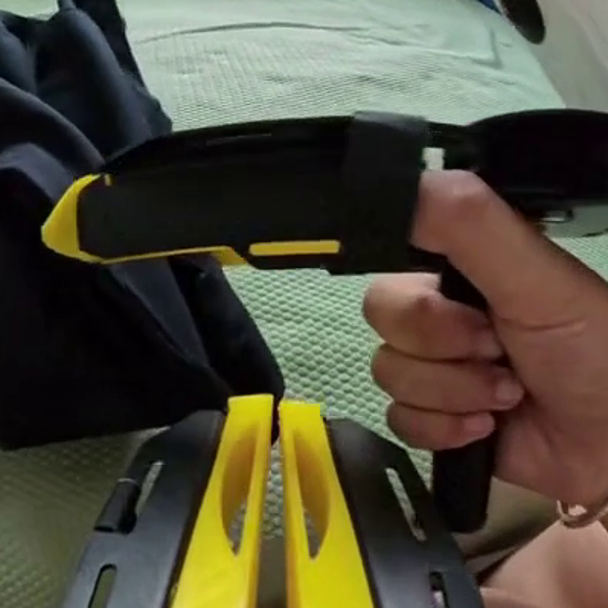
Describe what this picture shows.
A hand grips a black and yellow handheld device above a pale green textured cover with dark fabric lying on it, while a pair of black and yellow gripper jaws reaches in from the bottom edge.
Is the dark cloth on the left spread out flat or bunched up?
The dark cloth is bunched up in loose folds.
Who's closer to the camera, the bed at column 332, row 51 or the spot at pixel column 60, row 459?
spot at pixel column 60, row 459
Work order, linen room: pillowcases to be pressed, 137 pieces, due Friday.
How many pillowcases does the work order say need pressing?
The work order says 137 pillowcases need pressing.
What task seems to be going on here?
Handling dark fabric with handheld grippers
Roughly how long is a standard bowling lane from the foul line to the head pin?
About 60 feet (18 metres)
From where the camera is, is the spot at pixel column 102, row 457 the more distant one compared to the spot at pixel column 380, row 57?
Nope
